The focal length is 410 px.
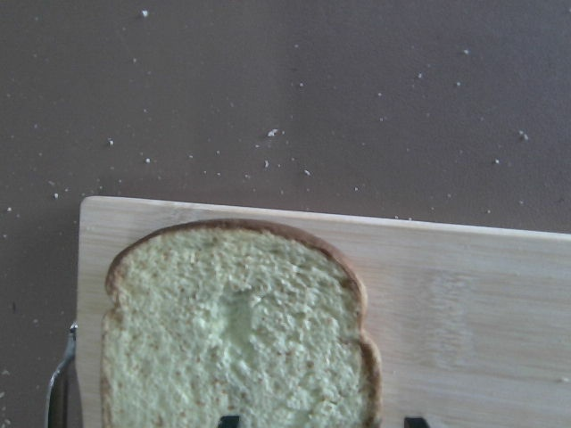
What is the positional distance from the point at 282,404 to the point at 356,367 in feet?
0.11

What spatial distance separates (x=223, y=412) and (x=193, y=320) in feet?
0.13

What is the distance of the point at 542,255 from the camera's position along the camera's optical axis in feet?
0.50

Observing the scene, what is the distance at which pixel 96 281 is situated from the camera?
19.1cm

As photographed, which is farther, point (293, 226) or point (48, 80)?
point (48, 80)

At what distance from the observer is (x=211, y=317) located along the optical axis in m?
0.16

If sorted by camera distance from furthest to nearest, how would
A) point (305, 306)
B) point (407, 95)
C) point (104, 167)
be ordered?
1. point (104, 167)
2. point (407, 95)
3. point (305, 306)

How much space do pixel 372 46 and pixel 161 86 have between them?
0.322 feet

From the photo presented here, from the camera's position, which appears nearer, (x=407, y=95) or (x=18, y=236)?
(x=407, y=95)

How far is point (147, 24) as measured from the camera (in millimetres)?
196

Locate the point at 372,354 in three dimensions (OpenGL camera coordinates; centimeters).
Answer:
(3.1, -5.1, -14.9)

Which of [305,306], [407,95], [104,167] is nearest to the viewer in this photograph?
[305,306]

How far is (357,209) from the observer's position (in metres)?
0.18

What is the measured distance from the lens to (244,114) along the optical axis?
188mm

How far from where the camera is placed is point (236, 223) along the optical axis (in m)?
0.16

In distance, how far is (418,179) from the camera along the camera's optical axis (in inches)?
6.84

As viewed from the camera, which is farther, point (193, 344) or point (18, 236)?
point (18, 236)

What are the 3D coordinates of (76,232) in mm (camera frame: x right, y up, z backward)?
(-107, -10, -210)

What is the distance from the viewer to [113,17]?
0.653ft

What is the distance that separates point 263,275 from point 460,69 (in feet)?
0.38

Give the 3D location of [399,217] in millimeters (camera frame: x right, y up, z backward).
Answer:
(48, -2, -176)

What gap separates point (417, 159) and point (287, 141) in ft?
0.19

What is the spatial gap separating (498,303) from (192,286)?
4.61 inches
